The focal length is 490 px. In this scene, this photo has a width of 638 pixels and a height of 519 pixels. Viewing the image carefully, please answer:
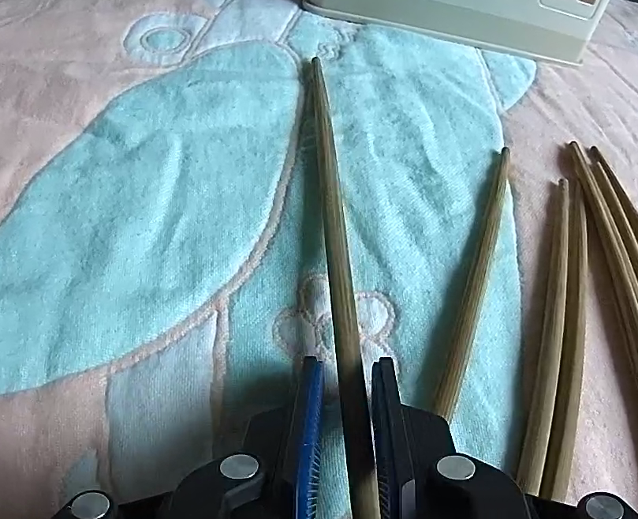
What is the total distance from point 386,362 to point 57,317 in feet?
0.31

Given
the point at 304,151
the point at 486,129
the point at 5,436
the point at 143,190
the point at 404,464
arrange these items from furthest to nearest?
the point at 486,129
the point at 304,151
the point at 143,190
the point at 5,436
the point at 404,464

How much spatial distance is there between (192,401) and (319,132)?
11.4 centimetres

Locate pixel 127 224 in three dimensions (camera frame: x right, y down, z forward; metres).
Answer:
(-0.063, -0.011, 0.152)

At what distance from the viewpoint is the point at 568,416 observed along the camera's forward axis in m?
0.13

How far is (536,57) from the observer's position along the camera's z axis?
10.72 inches

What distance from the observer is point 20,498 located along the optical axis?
9.7 centimetres

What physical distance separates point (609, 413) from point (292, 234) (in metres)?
0.12

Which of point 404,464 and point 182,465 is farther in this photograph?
point 182,465

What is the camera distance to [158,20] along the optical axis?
234 mm

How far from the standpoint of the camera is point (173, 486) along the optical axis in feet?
0.36

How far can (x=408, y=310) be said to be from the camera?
0.15 metres

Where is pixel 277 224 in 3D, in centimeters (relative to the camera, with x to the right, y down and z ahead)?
(-1.4, -1.2, 16.2)

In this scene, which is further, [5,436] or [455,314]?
[455,314]

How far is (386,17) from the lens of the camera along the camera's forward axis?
0.26 meters

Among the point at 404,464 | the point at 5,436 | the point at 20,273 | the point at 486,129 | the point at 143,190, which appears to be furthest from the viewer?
the point at 486,129

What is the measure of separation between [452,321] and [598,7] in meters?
0.25

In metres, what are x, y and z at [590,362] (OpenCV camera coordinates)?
(0.092, 0.036, 0.146)

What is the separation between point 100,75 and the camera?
0.20 meters

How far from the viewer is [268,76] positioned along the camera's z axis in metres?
0.21

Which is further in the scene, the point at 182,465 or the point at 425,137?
the point at 425,137

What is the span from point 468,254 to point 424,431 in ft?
0.29

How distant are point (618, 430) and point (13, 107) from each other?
0.884 feet
